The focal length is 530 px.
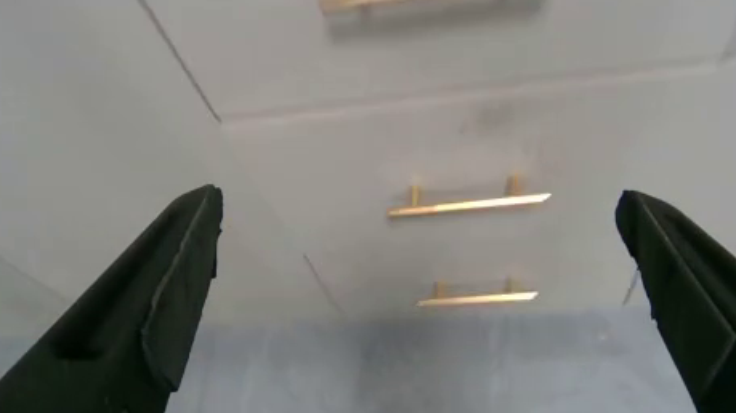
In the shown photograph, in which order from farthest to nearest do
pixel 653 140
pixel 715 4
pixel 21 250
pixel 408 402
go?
pixel 408 402, pixel 21 250, pixel 653 140, pixel 715 4

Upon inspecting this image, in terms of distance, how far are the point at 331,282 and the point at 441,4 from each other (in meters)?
0.419

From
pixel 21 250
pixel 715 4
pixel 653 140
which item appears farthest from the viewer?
pixel 21 250

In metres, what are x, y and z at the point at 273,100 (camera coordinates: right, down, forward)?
(-0.075, -0.085, 0.421)

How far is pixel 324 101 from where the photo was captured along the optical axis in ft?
1.383

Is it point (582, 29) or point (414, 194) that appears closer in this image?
point (582, 29)

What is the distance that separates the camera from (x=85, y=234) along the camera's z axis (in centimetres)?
60.4

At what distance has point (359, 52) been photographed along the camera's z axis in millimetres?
383

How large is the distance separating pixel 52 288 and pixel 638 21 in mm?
773

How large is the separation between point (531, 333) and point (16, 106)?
0.754m

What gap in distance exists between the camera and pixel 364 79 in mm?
403

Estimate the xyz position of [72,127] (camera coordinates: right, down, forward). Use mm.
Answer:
(-250, -67, 452)

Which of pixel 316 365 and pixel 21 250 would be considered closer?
pixel 21 250

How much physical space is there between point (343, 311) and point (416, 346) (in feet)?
0.608

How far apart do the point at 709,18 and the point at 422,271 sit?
39.8cm

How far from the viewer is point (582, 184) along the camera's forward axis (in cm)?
49.8

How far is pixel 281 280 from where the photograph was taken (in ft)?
2.248

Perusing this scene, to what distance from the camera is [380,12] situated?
0.356 m

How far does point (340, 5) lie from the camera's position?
0.353m

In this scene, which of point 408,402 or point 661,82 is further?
point 408,402

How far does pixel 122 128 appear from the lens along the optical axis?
1.480 feet

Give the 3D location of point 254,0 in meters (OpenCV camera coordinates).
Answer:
(-0.075, -0.136, 0.351)

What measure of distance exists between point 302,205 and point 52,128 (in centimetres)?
22.8
